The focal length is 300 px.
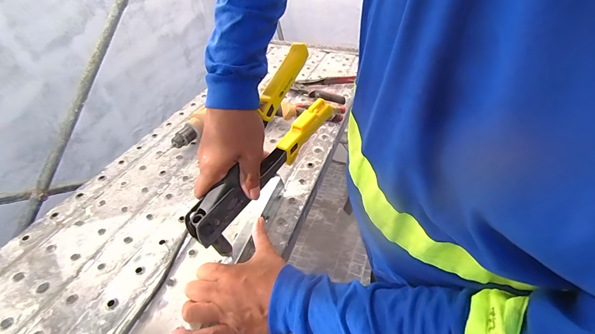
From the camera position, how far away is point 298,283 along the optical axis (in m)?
0.338

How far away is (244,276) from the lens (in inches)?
13.44

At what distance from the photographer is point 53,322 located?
14.81 inches

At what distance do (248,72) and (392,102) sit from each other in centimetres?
14.8

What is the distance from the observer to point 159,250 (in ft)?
1.494

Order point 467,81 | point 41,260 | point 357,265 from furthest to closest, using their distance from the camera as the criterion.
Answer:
point 357,265
point 41,260
point 467,81

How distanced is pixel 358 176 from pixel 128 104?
888 millimetres

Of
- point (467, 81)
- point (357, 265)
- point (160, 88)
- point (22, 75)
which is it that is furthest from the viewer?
point (357, 265)

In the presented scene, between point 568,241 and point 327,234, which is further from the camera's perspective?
point 327,234

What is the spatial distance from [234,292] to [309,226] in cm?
118.4

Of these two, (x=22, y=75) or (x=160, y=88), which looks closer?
(x=22, y=75)

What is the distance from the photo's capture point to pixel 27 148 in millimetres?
706

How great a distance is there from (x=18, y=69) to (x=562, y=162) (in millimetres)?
917

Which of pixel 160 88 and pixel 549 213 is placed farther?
pixel 160 88

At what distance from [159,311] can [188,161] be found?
0.307 meters

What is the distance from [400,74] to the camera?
20.5 centimetres

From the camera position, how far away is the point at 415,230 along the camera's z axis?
0.271m

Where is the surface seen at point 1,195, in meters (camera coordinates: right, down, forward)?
(-0.507, 0.050, 0.519)

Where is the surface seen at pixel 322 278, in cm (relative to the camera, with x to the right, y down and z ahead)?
(2.9, 12.5, 34.1)

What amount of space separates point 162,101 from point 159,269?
0.819 m

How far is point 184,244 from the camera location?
46.0 cm

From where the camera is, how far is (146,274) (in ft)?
1.405

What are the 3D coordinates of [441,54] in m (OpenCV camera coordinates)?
(0.081, -0.063, 0.170)
